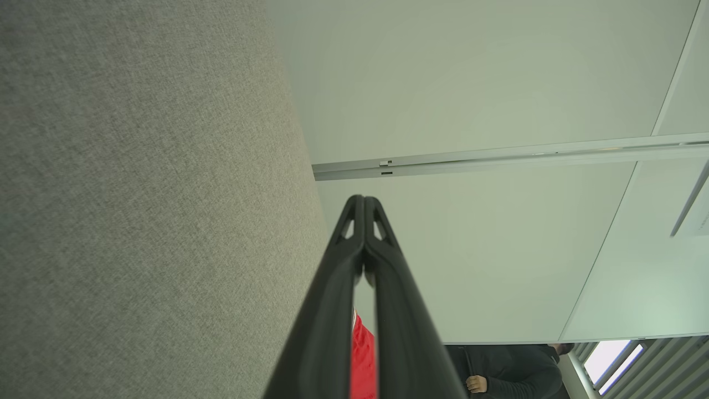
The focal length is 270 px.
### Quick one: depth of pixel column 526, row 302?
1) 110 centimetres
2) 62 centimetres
1)

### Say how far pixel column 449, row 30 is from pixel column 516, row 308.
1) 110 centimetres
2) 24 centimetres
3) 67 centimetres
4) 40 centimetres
1)

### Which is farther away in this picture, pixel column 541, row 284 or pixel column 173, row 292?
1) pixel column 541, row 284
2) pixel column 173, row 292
1)

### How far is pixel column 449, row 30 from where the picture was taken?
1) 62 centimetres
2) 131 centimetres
1)

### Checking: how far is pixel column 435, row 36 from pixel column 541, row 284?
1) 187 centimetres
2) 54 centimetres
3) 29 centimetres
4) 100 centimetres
4)

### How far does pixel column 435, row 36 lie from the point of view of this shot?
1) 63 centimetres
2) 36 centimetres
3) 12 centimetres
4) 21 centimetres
1)

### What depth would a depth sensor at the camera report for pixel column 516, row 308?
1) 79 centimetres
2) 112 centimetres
2)

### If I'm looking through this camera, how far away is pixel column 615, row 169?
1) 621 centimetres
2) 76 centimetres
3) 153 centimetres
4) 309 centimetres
2)

